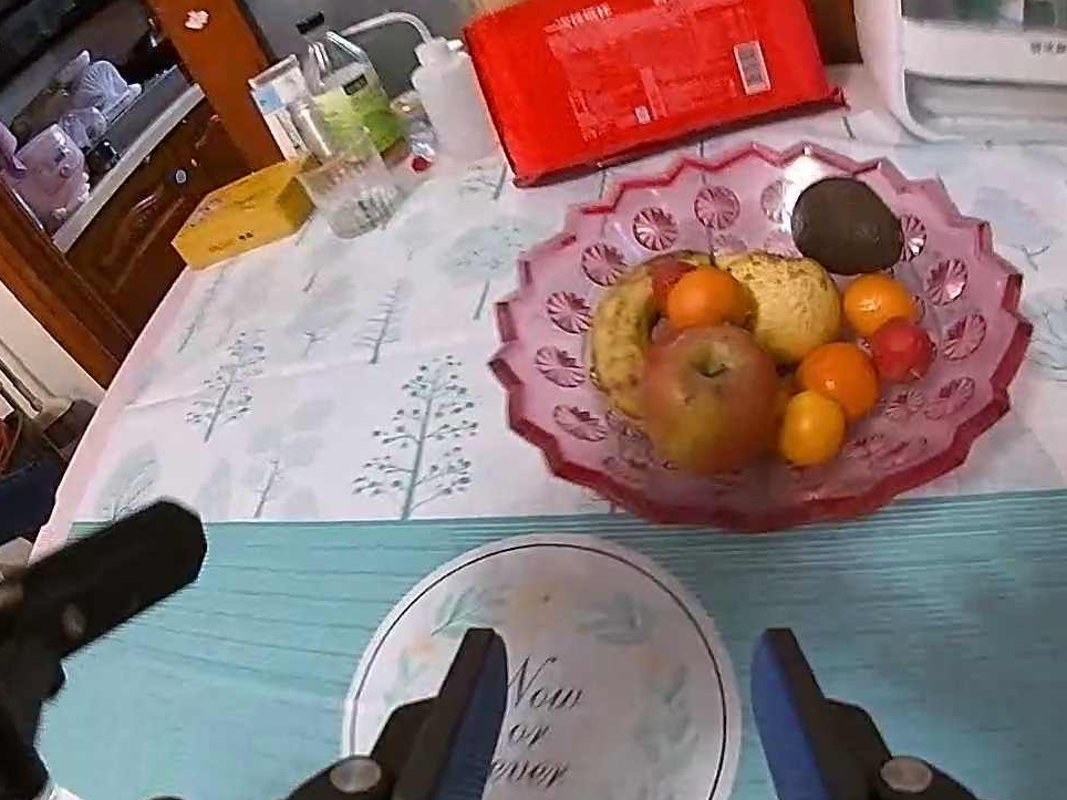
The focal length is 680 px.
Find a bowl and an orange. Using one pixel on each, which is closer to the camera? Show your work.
Bowl: pixel (979, 370), depth ≈ 28.8 cm
Orange: pixel (708, 295), depth ≈ 32.0 cm
Depths: 28.8 < 32.0
Answer: bowl
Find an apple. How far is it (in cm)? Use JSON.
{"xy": [708, 397], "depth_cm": 28.0}
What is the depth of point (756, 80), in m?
0.488
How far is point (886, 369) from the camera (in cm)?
31.9
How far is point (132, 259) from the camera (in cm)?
122.5
